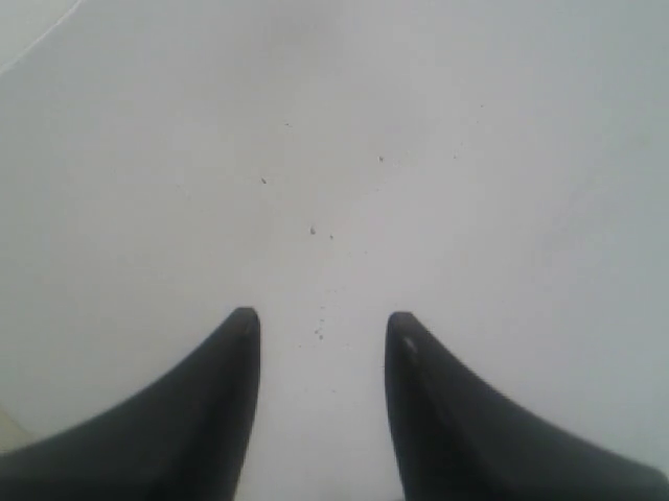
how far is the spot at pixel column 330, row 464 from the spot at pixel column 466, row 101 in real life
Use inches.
around 20.4 inches
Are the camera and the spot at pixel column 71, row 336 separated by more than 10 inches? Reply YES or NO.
YES
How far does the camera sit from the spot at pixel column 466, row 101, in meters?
around 0.715 meters
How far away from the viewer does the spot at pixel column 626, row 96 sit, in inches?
around 29.5 inches
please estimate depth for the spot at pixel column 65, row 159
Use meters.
around 0.629 meters
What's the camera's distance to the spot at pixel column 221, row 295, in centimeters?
around 65.1 centimeters
